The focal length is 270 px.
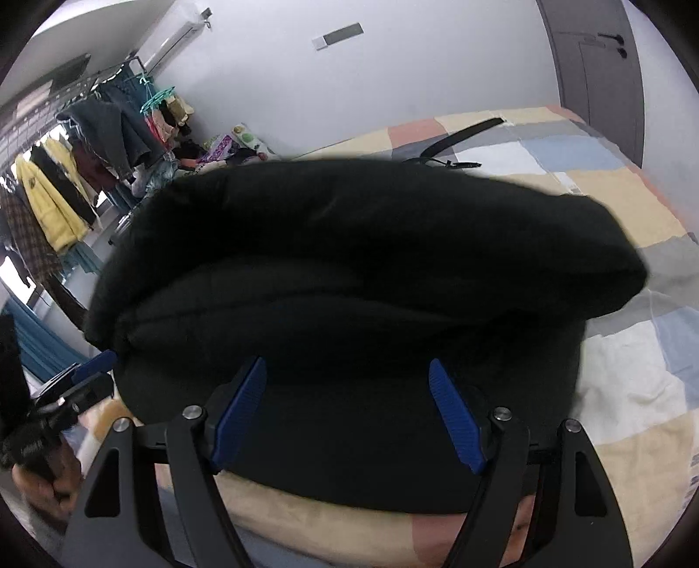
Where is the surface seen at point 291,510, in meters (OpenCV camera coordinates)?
(-0.062, 0.248, 0.219)

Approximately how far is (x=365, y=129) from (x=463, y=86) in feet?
2.557

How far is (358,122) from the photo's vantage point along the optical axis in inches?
64.85

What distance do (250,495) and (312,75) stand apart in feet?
6.770

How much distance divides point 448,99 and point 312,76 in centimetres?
93.2

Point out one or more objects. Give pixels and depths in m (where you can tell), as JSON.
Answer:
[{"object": "bed cover", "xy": [590, 184]}, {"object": "black belt", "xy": [458, 137], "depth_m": 0.612}, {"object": "clothes rack", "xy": [65, 175]}]

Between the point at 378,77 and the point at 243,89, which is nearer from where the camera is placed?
the point at 378,77

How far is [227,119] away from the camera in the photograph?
1719mm

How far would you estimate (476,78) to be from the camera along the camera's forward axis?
116.4 cm

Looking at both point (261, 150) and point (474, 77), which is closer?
point (474, 77)

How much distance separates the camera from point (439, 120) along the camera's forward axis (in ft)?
2.470

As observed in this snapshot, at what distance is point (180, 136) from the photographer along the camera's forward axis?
5.455ft

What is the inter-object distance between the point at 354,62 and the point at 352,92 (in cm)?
23.0

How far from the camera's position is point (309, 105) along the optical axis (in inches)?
62.49

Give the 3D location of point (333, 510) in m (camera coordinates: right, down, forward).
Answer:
(-0.014, 0.230, 0.207)

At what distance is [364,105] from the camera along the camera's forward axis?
1.535 metres

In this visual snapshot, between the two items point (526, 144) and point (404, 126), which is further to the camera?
point (404, 126)

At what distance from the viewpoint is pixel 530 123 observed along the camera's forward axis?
551 millimetres
